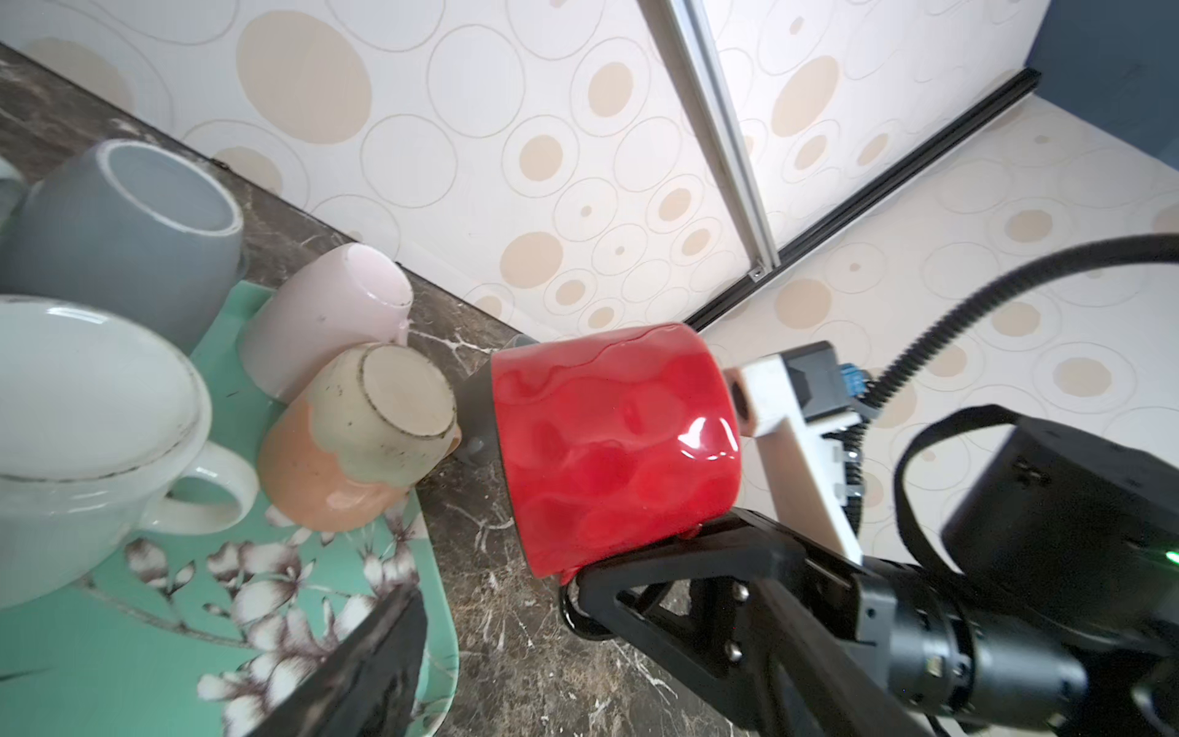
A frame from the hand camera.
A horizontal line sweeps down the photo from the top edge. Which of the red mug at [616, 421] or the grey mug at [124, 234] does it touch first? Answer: The grey mug
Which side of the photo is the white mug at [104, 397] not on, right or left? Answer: Right
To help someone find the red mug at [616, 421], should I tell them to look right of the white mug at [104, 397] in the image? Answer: Yes
